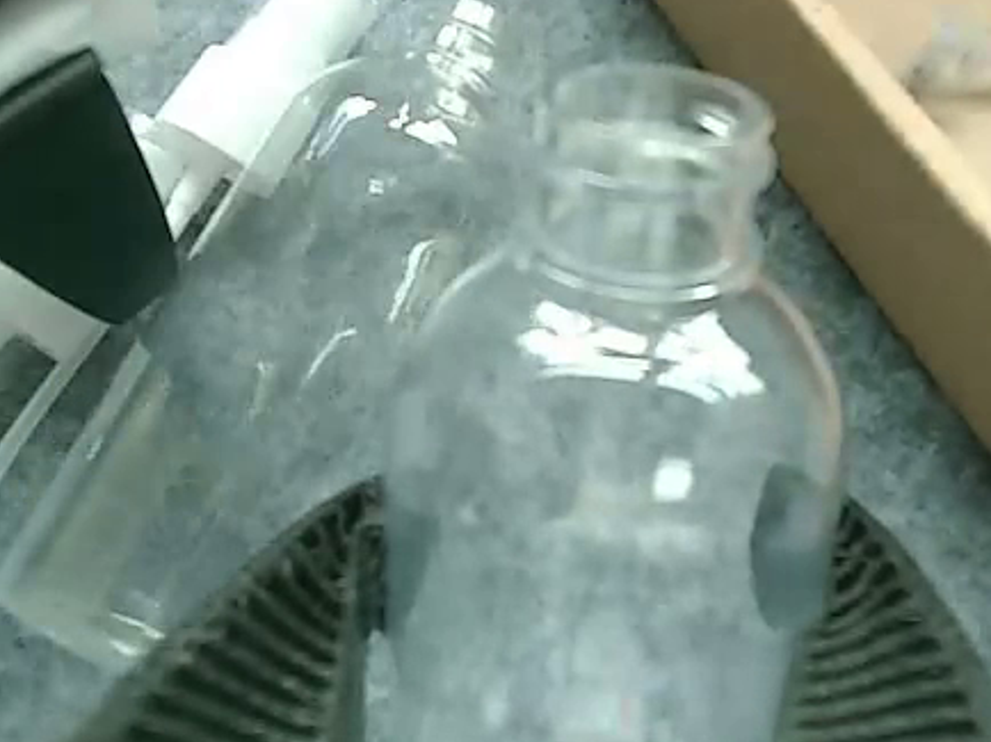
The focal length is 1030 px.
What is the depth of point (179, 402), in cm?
17.3
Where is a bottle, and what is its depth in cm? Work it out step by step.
Location: (238, 416)
Opposite edges: (107, 665), (485, 2)
Span in the image = sqrt((485 - 107)**2 + (665 - 2)**2) = 763 px
True span ~ 13.4 cm
Depth = focal length * true span / span in the image = 1030 * 13.4 / 763 = 18.1 cm
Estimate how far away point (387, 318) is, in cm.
17.8
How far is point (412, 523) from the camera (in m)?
0.114
